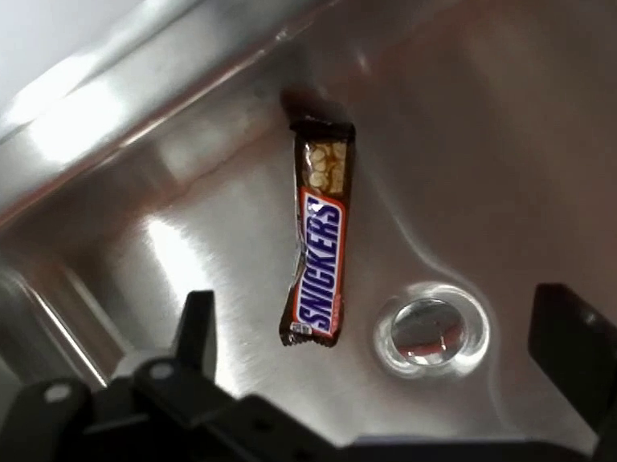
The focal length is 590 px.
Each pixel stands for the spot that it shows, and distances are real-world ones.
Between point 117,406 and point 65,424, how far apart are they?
16 mm

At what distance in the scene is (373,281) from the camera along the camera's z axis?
1.149ft

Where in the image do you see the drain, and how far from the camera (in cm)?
(431, 333), 35.7 cm

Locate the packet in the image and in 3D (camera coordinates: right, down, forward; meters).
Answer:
(321, 237), at (0.007, 0.003, 0.323)

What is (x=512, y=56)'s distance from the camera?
31.3 centimetres

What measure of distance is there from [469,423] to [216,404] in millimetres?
308

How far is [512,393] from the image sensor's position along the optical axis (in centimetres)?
36.4

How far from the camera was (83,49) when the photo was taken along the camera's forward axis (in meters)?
0.19

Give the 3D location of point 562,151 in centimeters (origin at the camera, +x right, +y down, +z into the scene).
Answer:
(13.3, -4.2, 32.5)

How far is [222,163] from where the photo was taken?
13.05 inches

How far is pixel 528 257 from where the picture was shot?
0.34 meters

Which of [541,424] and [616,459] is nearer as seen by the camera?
[616,459]

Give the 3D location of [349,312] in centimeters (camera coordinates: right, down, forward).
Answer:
(2.4, 4.9, 35.6)

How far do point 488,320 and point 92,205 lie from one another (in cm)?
23.7

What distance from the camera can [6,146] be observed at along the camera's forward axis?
0.20 m

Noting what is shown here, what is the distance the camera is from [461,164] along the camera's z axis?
33.0cm

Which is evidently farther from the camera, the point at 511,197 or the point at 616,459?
the point at 511,197

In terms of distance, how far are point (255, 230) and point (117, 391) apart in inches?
9.06

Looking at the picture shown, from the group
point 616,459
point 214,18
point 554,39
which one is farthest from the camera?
point 554,39
